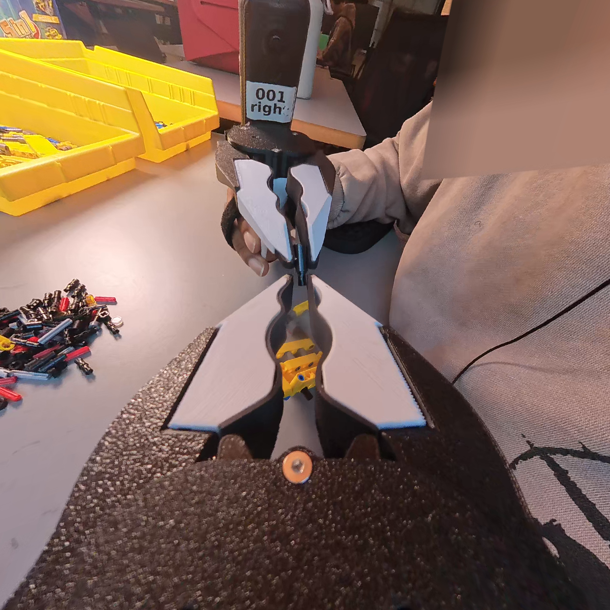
Input: What's the depth to the spot at (117, 258)? I need it in centimeters.
Output: 27.5 centimeters
Input: What depth does the camera see the spot at (130, 31) at? I need it in centimeters.
Output: 67.2 centimeters
Input: what is distance of the spot at (157, 36) to the camera
I need it in centimeters.
Output: 231.1 centimeters
Input: how far behind the spot at (303, 25), depth-wise, is the spot at (98, 221)? I need it in centimeters.
Output: 14.2 centimeters
